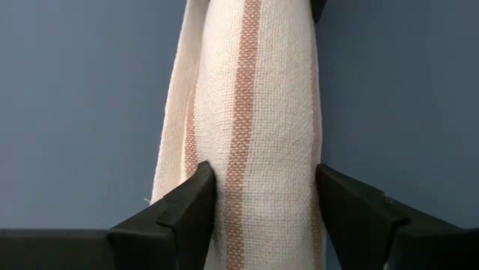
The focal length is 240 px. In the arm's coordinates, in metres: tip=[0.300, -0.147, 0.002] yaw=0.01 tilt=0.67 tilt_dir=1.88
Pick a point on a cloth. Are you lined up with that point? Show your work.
Cloth: pixel (242, 124)
Where the gripper would land if it went straight down: (263, 180)
Gap right in the picture: about -0.006 m
Gap up in the picture: about 0.022 m
Picture right, in the arm's axes = (cos(yaw), sin(yaw)) = (cos(0.01), sin(0.01)) = (1.000, 0.010)
Picture up, in the arm's axes = (-sin(yaw), cos(yaw)) = (-0.010, 1.000)
Move = gap right * picture right + gap up * picture up = -0.006 * (1.000, 0.010) + 0.022 * (-0.010, 1.000) = (-0.006, 0.022) m
Goal = tip + move = (0.300, -0.147) + (-0.006, 0.022) = (0.294, -0.125) m
Distance to move = sqrt((-0.006)^2 + 0.022^2) = 0.023 m
Lined up (within 0.02 m)? 0.023 >= 0.02, so no
